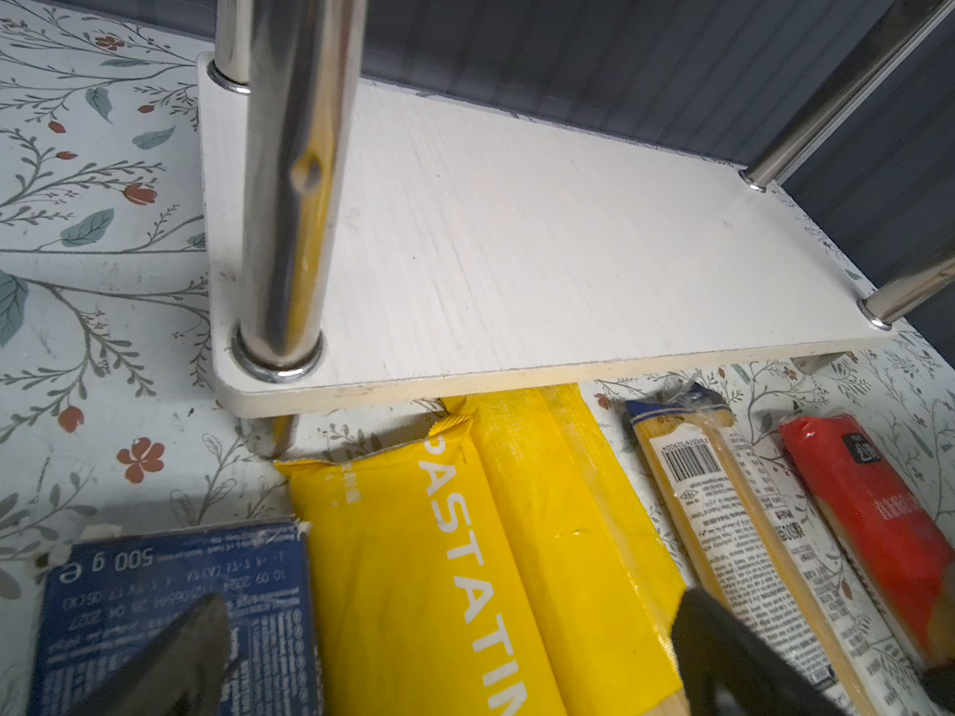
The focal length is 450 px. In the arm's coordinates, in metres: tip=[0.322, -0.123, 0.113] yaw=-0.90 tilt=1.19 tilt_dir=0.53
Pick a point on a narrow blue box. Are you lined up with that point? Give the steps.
Narrow blue box: at (129, 582)
Going straight down, the gripper lands at: (374, 667)
Gap right in the picture ≈ -0.076 m
Gap up in the picture ≈ 0.014 m
Picture right, in the arm's axes = (cos(yaw), sin(yaw)) = (cos(-0.90), sin(-0.90)) = (0.622, -0.783)
Picture up, in the arm's axes = (-sin(yaw), cos(yaw)) = (0.783, 0.622)
Move = gap right × picture right + gap up × picture up = -0.076 × (0.622, -0.783) + 0.014 × (0.783, 0.622) = (-0.036, 0.068) m
Target = tip + move = (0.322, -0.123) + (-0.036, 0.068) = (0.286, -0.055) m
Distance to move = √((-0.036)² + 0.068²) = 0.077 m
Lined up (within 0.02 m)? 0.077 ≥ 0.02, so no
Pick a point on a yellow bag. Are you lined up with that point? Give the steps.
Yellow bag: at (440, 681)
Going straight down, the gripper lands at: (374, 667)
Gap right in the picture ≈ 0.023 m
Gap up in the picture ≈ -0.004 m
Picture right, in the arm's axes = (cos(yaw), sin(yaw)) = (cos(-0.90), sin(-0.90)) = (0.622, -0.783)
Picture up, in the arm's axes = (-sin(yaw), cos(yaw)) = (0.783, 0.622)
Move = gap right × picture right + gap up × picture up = 0.023 × (0.622, -0.783) + (-0.004) × (0.783, 0.622) = (0.011, -0.020) m
Target = tip + move = (0.322, -0.123) + (0.011, -0.020) = (0.333, -0.143) m
Distance to move = √(0.011² + (-0.020)²) = 0.023 m
Lined up (within 0.02 m)? 0.023 ≥ 0.02, so no
